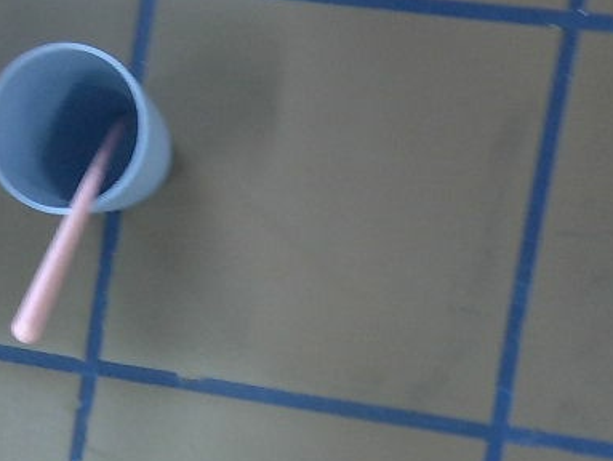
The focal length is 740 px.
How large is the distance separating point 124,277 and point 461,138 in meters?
0.213

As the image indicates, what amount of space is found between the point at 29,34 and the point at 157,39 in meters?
0.080

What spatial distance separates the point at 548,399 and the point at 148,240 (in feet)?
0.816

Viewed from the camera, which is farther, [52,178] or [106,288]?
[106,288]

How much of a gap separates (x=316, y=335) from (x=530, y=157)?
15.7 cm

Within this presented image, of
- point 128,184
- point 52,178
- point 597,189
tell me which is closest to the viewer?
point 128,184

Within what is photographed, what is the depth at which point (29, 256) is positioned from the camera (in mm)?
446

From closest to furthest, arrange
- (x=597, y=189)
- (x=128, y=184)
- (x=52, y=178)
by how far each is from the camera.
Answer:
(x=128, y=184)
(x=52, y=178)
(x=597, y=189)

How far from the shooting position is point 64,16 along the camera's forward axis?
17.61 inches

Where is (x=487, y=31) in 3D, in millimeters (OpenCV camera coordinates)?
(101, -111, 433)

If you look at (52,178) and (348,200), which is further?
(348,200)

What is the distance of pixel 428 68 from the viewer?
17.10 inches

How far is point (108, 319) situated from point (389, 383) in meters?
0.172

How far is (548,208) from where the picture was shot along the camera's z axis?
0.429 m

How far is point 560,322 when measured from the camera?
427 millimetres

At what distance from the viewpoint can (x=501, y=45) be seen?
0.432 meters

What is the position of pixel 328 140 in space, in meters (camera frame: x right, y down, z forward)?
(0.013, -0.052, 0.437)

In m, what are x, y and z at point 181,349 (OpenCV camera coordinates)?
(-0.075, 0.071, 0.439)

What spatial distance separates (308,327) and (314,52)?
0.523 ft

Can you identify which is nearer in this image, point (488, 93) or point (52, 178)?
point (52, 178)

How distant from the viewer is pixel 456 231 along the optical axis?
1.416 ft

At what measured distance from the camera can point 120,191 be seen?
0.337 meters

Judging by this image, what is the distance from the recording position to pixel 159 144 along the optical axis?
379 millimetres
